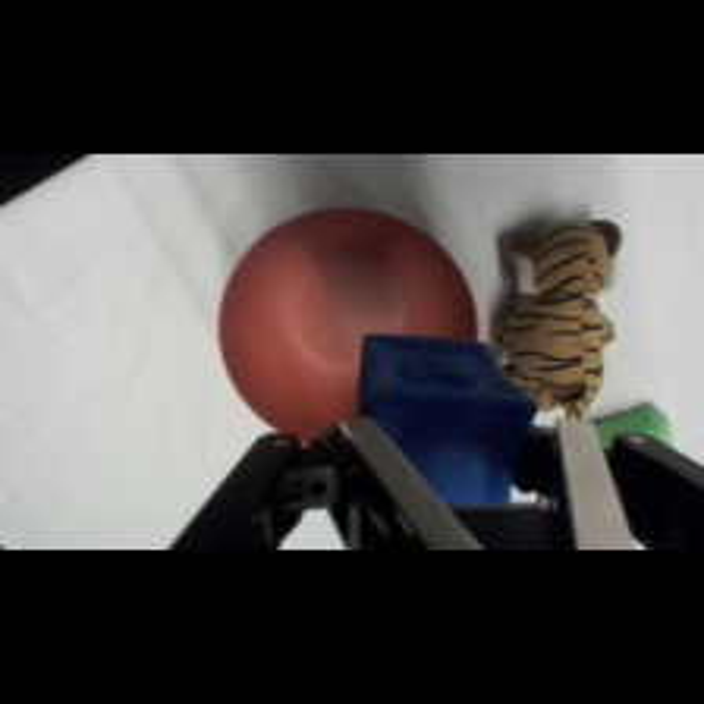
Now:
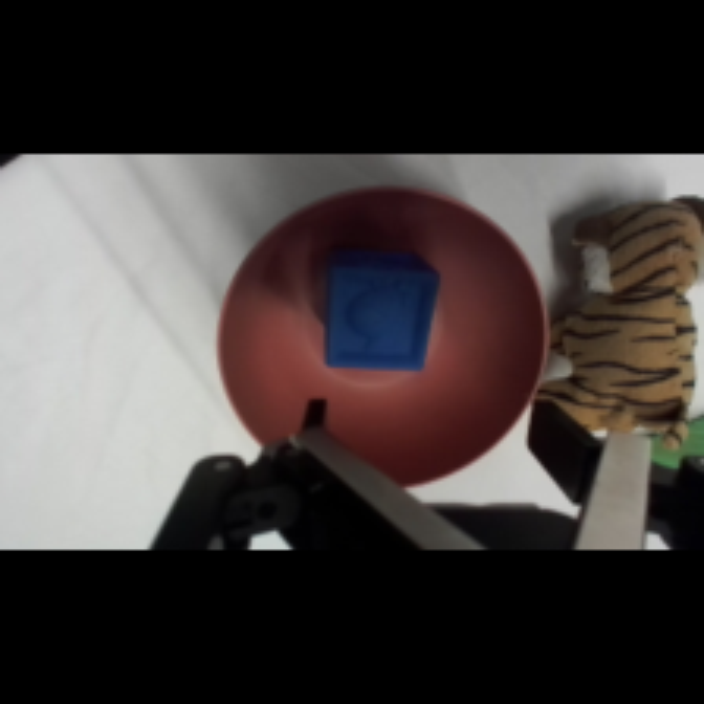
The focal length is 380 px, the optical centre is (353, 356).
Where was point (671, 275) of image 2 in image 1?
[578, 282]
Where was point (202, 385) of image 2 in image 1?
[206, 359]
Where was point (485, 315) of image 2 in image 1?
[438, 310]
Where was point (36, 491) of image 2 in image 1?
[63, 444]
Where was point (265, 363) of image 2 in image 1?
[257, 341]
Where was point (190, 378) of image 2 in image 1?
[196, 353]
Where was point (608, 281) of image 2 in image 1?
[532, 285]
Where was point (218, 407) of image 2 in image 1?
[218, 378]
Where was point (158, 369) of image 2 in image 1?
[170, 344]
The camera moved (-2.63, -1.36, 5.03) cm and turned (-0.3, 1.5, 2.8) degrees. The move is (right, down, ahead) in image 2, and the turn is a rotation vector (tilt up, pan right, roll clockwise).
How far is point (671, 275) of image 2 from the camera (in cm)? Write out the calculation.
In image 1: (578, 282)
Lens distortion: small
Corrected for the turn = (578, 282) rotated by (0.3, -1.5, -2.8) degrees = (561, 271)
Shift in x = 561 - 671 = -110 px
Pixels from centre = 561 - 353 = 208 px
Depth = (focal length * move right - pixels from centre * move ahead) / shift = (380 * (-2.63) - 208 * 5.03) / (-110) = (-999.4 - 1046.24) / (-110) = -2045.64 / (-110) = 18.6 cm
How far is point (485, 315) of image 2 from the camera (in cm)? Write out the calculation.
In image 1: (438, 310)
Lens distortion: small
Corrected for the turn = (438, 310) rotated by (0.3, -1.5, -2.8) degrees = (425, 304)
Shift in x = 425 - 485 = -60 px
Pixels from centre = 425 - 353 = 72 px
Depth = (focal length * move right - pixels from centre * move ahead) / shift = (380 * (-2.63) - 72 * 5.03) / (-60) = (-999.4 - 362.16) / (-60) = -1361.56 / (-60) = 22.7 cm
